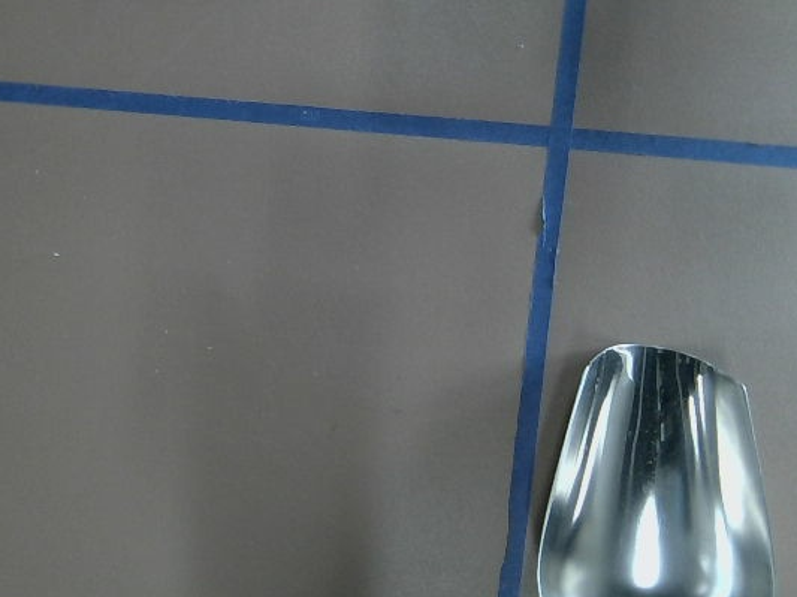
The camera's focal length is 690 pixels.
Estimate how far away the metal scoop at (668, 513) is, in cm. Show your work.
Actual size ≈ 9.5 cm
Edges: (546, 513), (766, 513)
Size in the image = 766 − 546 = 220 px
Depth = focal length × actual size ÷ size in the image = 690 × 9.5 ÷ 220 = 29.8 cm
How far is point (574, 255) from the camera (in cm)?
32.5
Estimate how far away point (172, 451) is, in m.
0.34
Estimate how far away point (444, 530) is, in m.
0.33
